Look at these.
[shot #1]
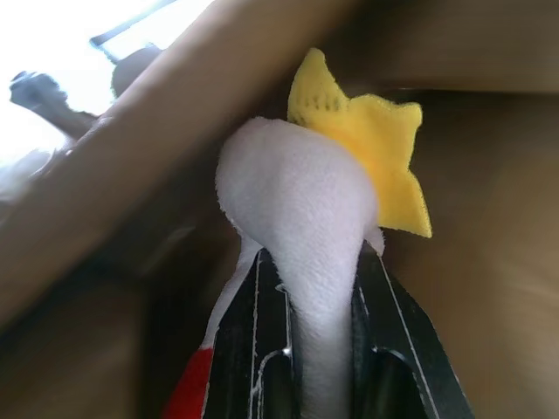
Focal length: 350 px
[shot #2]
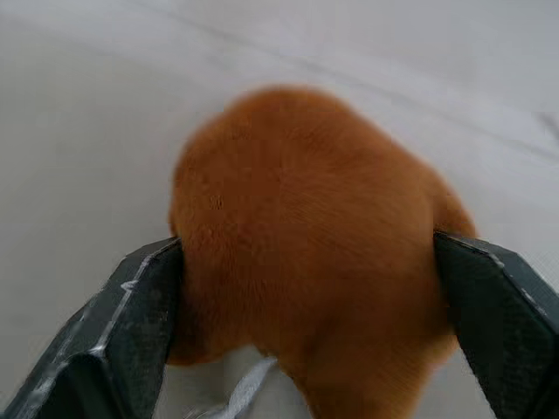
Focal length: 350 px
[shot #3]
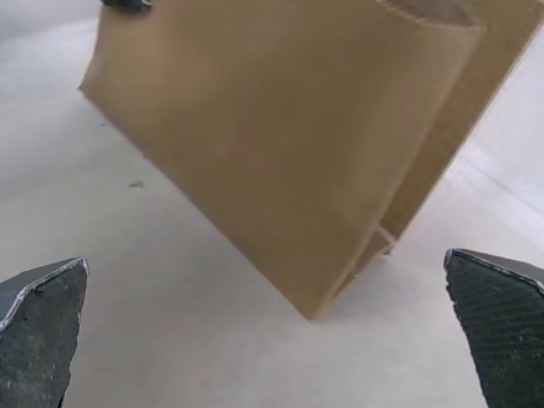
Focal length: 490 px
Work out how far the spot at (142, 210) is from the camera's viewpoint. 9.8 in
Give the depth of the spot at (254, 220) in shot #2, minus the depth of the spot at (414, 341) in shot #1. 0.9 in
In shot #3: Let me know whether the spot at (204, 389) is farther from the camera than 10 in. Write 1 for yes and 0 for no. 0
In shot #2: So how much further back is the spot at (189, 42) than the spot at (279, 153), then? 3.2 in
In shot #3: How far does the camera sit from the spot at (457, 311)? 4.0 in
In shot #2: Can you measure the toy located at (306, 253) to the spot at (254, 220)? 0.6 in
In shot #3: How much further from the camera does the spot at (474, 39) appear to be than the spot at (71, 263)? 2.7 in
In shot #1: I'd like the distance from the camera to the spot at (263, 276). 2.8 in
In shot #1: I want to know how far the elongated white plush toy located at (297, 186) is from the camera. 2.9 in
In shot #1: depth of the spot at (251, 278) 2.8 in
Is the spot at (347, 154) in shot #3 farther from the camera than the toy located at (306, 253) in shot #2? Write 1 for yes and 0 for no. 1
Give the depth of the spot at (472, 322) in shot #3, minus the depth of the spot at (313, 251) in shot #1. 1.0 in
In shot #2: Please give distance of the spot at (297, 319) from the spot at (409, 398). 1.4 in
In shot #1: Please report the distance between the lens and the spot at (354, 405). 2.7 in
